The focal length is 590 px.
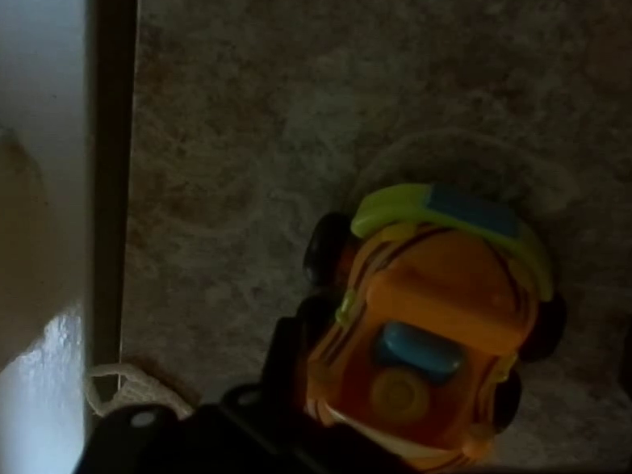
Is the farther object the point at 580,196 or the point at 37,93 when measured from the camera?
the point at 37,93

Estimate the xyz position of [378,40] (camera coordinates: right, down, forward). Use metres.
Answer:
(0.021, -0.066, 0.199)

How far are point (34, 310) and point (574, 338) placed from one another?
0.317 m

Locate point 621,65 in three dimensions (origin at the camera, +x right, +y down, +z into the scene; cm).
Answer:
(9.6, -5.4, 18.1)

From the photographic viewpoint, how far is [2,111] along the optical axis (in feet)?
1.034

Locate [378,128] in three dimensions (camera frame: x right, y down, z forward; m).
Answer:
(0.023, -0.039, 0.214)

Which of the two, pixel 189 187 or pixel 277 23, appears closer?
pixel 277 23

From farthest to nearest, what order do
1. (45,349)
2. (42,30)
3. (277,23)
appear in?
1. (45,349)
2. (42,30)
3. (277,23)

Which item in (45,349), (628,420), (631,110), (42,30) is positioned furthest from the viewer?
(45,349)

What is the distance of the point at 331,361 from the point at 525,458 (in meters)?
0.131

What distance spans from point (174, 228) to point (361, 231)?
0.325 feet

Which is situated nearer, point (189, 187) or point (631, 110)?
point (631, 110)

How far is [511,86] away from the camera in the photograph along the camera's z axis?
194mm

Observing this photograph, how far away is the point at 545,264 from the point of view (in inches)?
7.77

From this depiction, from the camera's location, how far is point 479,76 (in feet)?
0.640

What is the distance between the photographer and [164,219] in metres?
0.262

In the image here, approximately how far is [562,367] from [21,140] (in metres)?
0.288

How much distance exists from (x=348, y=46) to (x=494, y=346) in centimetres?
11.1

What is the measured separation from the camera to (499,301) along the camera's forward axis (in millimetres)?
173

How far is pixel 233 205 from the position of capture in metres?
0.248

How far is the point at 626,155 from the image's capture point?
19.3 cm

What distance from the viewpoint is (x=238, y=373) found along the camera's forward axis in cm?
29.6

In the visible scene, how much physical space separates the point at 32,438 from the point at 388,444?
1.172ft
